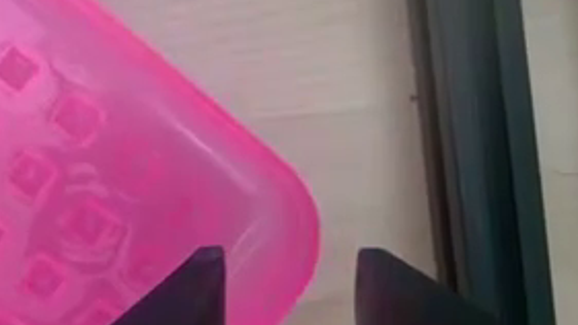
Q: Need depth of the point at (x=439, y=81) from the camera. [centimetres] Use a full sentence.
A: The point at (x=439, y=81) lies at roughly 16 cm from the camera.
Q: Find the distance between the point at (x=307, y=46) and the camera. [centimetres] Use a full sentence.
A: The distance from the camera to the point at (x=307, y=46) is 16 cm.
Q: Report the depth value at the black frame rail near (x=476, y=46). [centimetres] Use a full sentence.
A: From the viewpoint of this photo, the black frame rail near (x=476, y=46) is 16 cm away.
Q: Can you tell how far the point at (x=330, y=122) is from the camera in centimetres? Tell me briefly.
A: The camera depth at the point at (x=330, y=122) is 16 cm.
